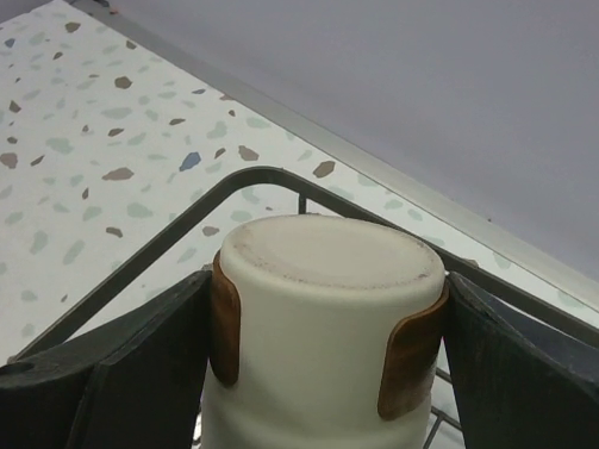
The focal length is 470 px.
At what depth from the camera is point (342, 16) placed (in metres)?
0.322

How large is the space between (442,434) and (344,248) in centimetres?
17.0

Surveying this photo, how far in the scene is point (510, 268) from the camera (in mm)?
297

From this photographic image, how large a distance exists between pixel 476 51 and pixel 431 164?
0.331ft

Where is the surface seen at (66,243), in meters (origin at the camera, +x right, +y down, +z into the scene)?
(-0.156, 0.013, 0.324)

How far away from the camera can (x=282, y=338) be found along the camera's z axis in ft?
0.337

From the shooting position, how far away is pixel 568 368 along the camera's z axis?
72 mm

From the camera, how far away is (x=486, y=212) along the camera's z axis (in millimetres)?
339

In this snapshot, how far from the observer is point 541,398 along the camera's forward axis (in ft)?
0.246

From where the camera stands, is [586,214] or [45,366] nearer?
[45,366]

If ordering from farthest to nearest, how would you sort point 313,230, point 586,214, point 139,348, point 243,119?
point 243,119
point 586,214
point 313,230
point 139,348

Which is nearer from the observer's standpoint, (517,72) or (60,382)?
(60,382)

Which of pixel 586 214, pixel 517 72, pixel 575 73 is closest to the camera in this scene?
pixel 575 73

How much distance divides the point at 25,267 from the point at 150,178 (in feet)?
0.332

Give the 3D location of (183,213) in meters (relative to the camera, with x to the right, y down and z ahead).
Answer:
(-0.078, -0.007, 0.326)

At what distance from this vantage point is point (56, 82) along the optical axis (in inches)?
16.94

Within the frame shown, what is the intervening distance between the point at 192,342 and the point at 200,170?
0.250 metres

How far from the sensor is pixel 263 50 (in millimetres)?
407

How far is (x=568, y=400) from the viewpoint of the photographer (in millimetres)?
66

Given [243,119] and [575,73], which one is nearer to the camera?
[575,73]

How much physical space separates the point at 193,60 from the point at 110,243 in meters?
0.223

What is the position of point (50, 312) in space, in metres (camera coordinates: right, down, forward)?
(-0.151, 0.054, 0.293)

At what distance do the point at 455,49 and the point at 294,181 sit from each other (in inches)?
5.40
